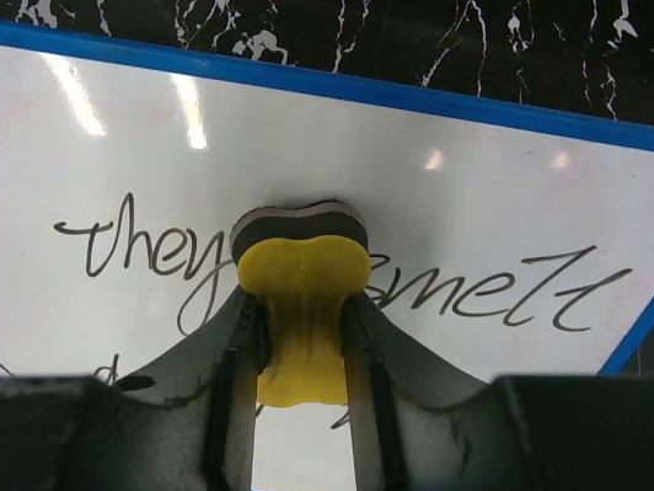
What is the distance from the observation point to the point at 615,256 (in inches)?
6.35

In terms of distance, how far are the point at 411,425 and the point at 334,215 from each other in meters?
0.084

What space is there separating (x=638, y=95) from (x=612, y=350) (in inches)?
5.91

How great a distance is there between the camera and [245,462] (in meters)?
0.098

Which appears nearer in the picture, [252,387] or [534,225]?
[252,387]

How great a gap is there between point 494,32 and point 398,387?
0.241 m

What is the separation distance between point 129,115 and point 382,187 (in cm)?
7.3

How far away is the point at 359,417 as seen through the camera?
9.4 centimetres

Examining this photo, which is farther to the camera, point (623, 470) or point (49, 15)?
point (49, 15)

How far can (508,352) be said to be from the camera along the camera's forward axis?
0.185 meters

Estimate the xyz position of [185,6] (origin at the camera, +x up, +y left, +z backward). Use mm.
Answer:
(132, 79, -259)

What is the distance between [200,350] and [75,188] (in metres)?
0.083

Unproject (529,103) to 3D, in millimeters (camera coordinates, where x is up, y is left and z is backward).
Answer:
(75, -108, -257)

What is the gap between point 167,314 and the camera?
0.561ft

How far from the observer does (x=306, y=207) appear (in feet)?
0.434

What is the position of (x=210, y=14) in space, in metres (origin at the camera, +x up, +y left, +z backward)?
(0.127, 0.064, -0.259)

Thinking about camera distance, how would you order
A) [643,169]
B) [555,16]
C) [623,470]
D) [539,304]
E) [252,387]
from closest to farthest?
[623,470], [252,387], [643,169], [539,304], [555,16]

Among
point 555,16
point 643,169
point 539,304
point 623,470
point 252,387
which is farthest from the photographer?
point 555,16

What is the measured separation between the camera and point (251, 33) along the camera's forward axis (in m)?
0.259

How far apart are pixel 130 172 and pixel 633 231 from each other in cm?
15.8

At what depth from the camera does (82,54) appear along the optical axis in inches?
4.81

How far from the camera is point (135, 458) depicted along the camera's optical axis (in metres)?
0.046

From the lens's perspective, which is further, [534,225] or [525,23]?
[525,23]
